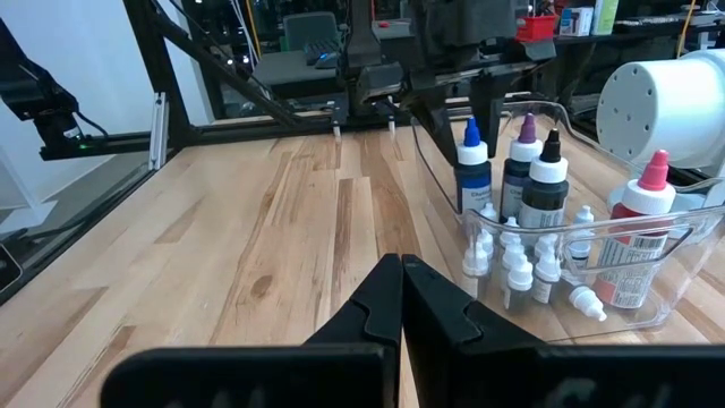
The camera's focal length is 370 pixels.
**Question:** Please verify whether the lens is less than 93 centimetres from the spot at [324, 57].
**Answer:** No.

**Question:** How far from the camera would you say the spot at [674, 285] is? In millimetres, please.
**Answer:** The spot at [674, 285] sits about 256 millimetres away.

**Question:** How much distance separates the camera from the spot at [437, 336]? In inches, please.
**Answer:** The spot at [437, 336] sits about 2.6 inches away.

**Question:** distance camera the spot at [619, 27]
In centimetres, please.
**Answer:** Maybe 270.3 centimetres.

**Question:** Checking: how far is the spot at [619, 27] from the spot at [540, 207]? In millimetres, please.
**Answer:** The distance is about 3236 millimetres.

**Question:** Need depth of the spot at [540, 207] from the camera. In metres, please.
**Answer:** The spot at [540, 207] sits about 0.299 metres away.

